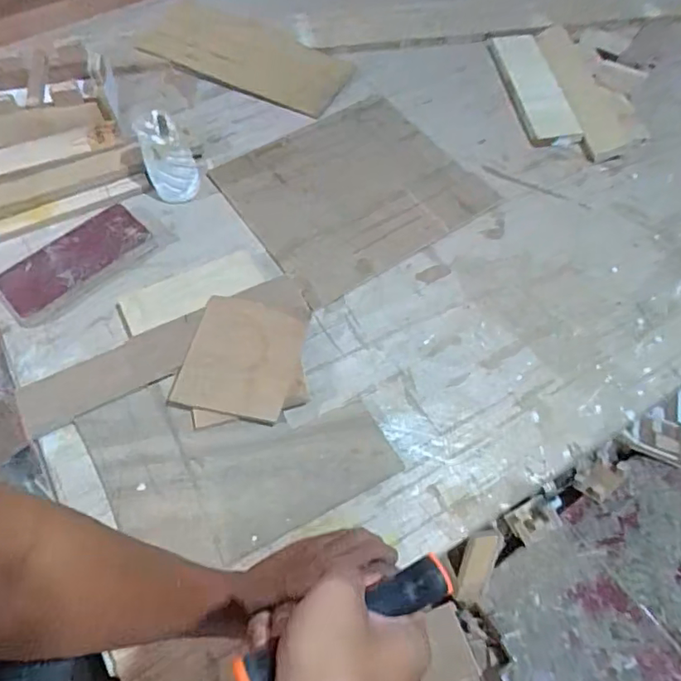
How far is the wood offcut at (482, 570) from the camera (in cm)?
101.7
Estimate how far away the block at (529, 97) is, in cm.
87.2
